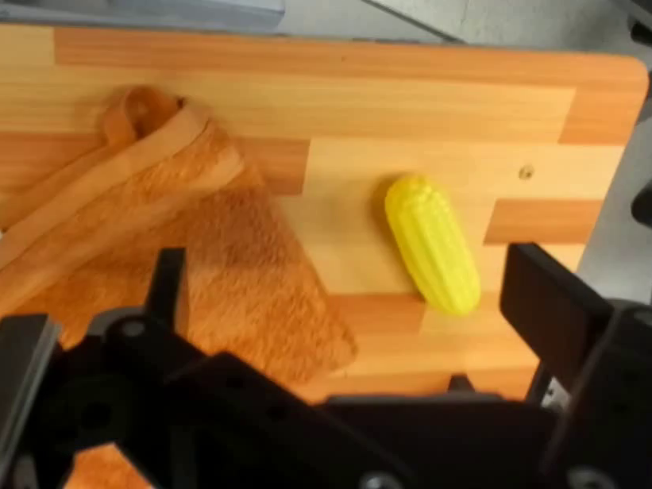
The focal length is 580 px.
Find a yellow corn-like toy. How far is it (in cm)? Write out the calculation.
Pixel: (420, 212)
Opposite edges: (403, 258), (462, 234)
Apparent size = sqrt((462 - 403)**2 + (258 - 234)**2) = 64 px
Real size ~ 3.3 cm
Depth = focal length * real size / apparent size = 580 * 3.3 / 64 = 29.9 cm
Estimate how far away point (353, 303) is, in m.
0.337
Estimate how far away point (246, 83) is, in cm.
26.8
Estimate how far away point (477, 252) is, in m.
0.337
